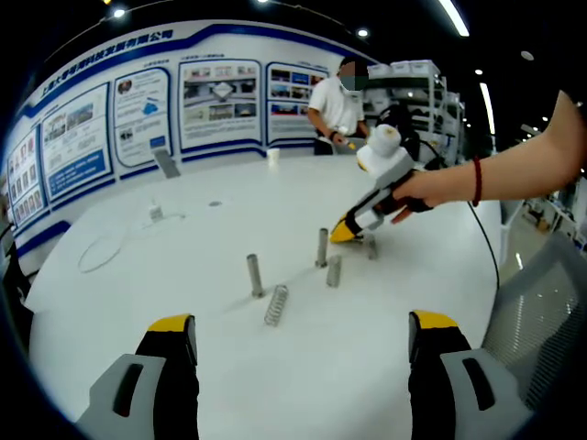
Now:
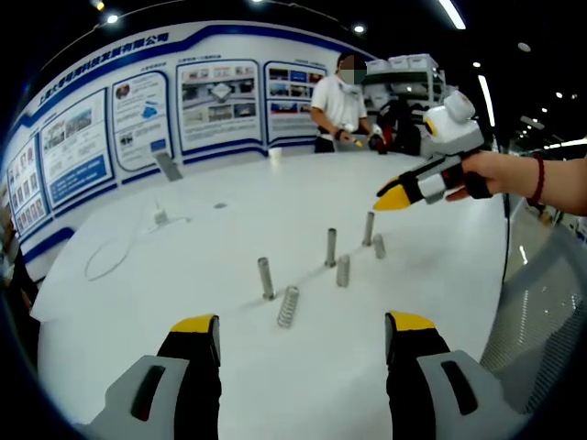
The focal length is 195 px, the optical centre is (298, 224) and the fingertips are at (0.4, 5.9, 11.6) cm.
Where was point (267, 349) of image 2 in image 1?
[253, 347]
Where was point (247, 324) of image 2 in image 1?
[234, 321]
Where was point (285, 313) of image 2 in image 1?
[273, 311]
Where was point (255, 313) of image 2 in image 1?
[243, 311]
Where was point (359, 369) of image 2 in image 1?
[350, 370]
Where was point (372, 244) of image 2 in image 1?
[364, 245]
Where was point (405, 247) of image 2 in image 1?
[398, 250]
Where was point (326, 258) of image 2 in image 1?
[317, 258]
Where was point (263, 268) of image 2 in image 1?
[252, 265]
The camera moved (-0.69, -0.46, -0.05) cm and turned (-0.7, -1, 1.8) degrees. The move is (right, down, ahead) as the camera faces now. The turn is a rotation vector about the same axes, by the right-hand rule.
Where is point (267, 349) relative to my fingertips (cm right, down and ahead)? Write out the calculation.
Same point in image 1: (253, 347)
Lens distortion: too large to triangulate
Estimated depth ~ 16.2 cm
Right of the camera ~ -3.1 cm
Down from the camera ~ 12.4 cm
Offset = (right, down, depth) - fingertips = (-3.1, 12.4, 16.2) - (0.4, 5.9, 11.6) = (-3.5, 6.5, 4.6) cm
Between the fingers? no
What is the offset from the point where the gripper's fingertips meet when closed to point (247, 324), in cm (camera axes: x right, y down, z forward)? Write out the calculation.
Same point in image 1: (234, 321)
Lens distortion: too large to triangulate
Estimated depth ~ 19.1 cm
Right of the camera ~ -5.7 cm
Down from the camera ~ 11.0 cm
Offset = (right, down, depth) - fingertips = (-5.7, 11.0, 19.1) - (0.4, 5.9, 11.6) = (-6.1, 5.1, 7.5) cm
Between the fingers? no
